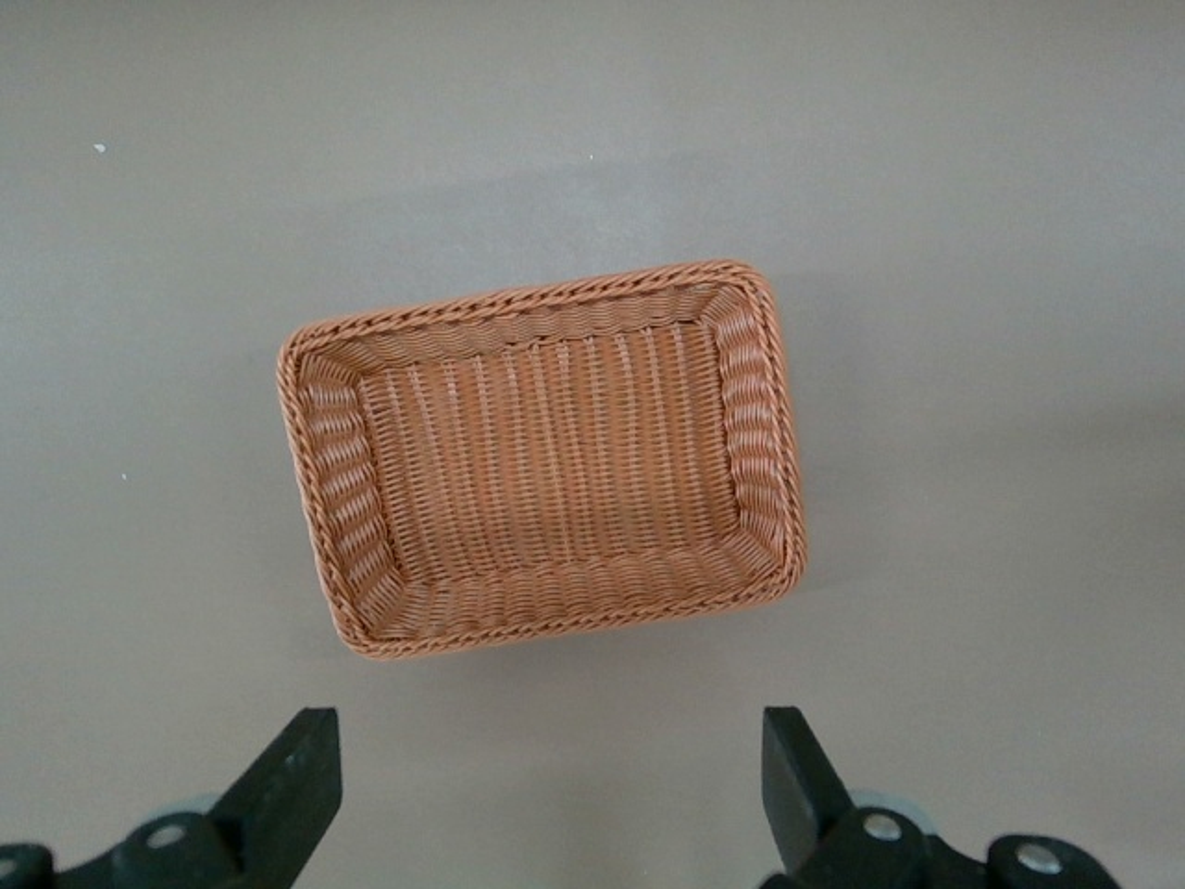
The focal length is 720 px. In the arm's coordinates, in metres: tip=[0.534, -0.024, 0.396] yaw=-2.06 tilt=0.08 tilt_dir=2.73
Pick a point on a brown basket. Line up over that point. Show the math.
Brown basket: pixel (558, 458)
Where the gripper would land: (581, 448)
Error right in the picture ≈ -0.019 m
Error up in the picture ≈ -0.008 m
Picture right, in the arm's axes = (cos(yaw), sin(yaw)) = (cos(-2.06), sin(-2.06)) = (-0.470, -0.883)
Picture up, in the arm's axes = (-sin(yaw), cos(yaw)) = (0.883, -0.470)
Move = error right × picture right + error up × picture up = -0.019 × (-0.470, -0.883) + (-0.008) × (0.883, -0.470) = (0.002, 0.021) m
New position = tip + move = (0.534, -0.024) + (0.002, 0.021) = (0.536, -0.003) m
Distance to move = √(0.002² + 0.021²) = 0.021 m
Lined up before the move (within 0.02 m)? 0.021 ≥ 0.02, so no
